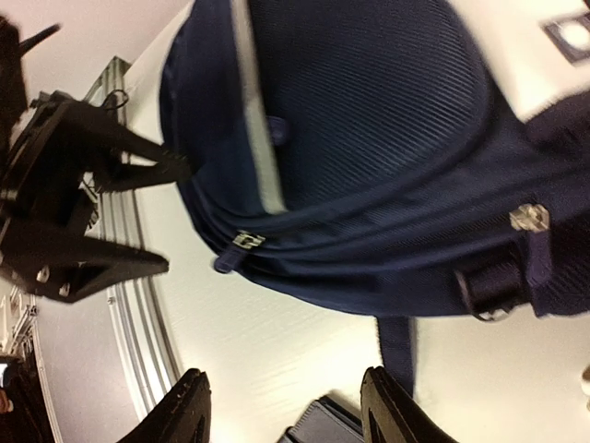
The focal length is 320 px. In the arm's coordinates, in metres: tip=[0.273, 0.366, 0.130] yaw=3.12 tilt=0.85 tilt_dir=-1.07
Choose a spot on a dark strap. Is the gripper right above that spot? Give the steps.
Dark strap: pixel (396, 329)
Where the gripper would land: (385, 336)
Gap right in the picture ≈ 0.009 m
Gap up in the picture ≈ 0.004 m
Picture right, in the arm's axes = (cos(yaw), sin(yaw)) = (cos(3.12), sin(3.12)) = (-1.000, 0.022)
Picture up, in the arm's axes = (-sin(yaw), cos(yaw)) = (-0.022, -1.000)
Move = gap right × picture right + gap up × picture up = 0.009 × (-1.000, 0.022) + 0.004 × (-0.022, -1.000) = (-0.009, -0.004) m
Target = tip + move = (0.273, 0.366) + (-0.009, -0.004) = (0.264, 0.362) m
Length of the move = √((-0.009)² + (-0.004)²) = 0.010 m
Lined up (within 0.02 m)? 0.010 < 0.02, so yes
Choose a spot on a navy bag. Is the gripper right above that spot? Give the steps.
Navy bag: pixel (371, 180)
Where the gripper would land: (385, 336)
Gap right in the picture ≈ 0.022 m, after correcting for the viewing angle (in raw pixels, the point is left of the landing spot)
Gap up in the picture ≈ 0.072 m
Picture right, in the arm's axes = (cos(yaw), sin(yaw)) = (cos(3.12), sin(3.12)) = (-1.000, 0.022)
Picture up, in the arm's axes = (-sin(yaw), cos(yaw)) = (-0.022, -1.000)
Move = gap right × picture right + gap up × picture up = 0.022 × (-1.000, 0.022) + 0.072 × (-0.022, -1.000) = (-0.024, -0.072) m
Target = tip + move = (0.273, 0.366) + (-0.024, -0.072) = (0.249, 0.294) m
Length of the move = √((-0.024)² + (-0.072)²) = 0.076 m
Lined up (within 0.02 m)? 0.076 ≥ 0.02, so no
